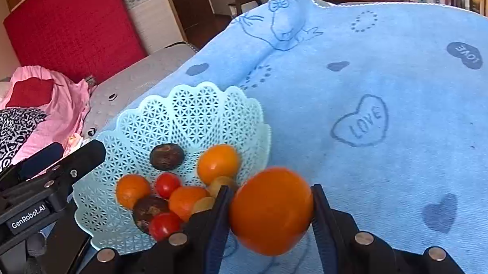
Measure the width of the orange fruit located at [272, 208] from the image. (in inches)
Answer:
1.4 in
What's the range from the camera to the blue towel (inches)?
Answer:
8.3 in
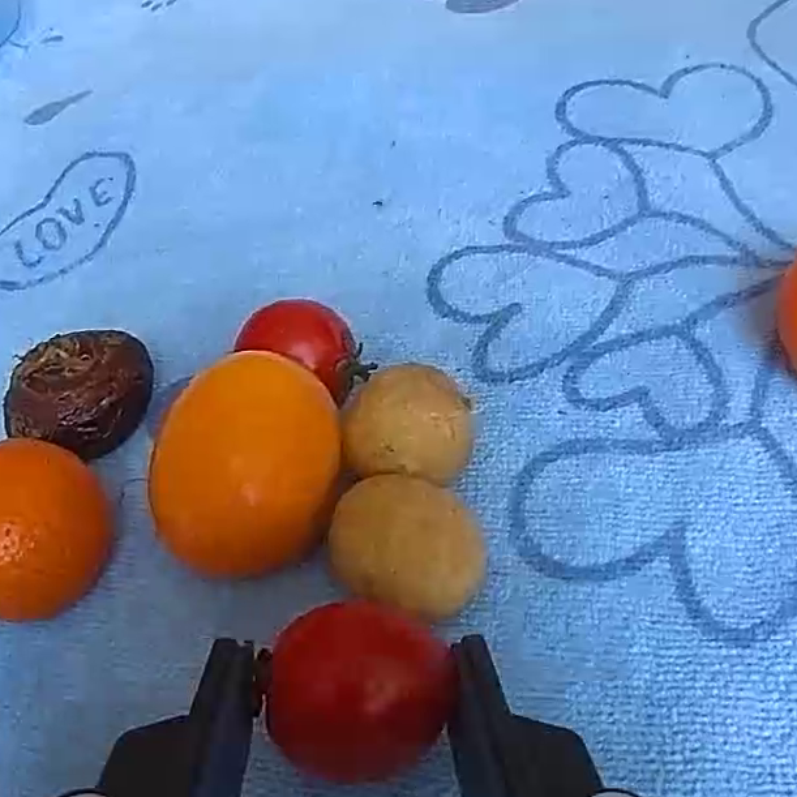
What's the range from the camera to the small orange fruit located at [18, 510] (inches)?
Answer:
5.9 in
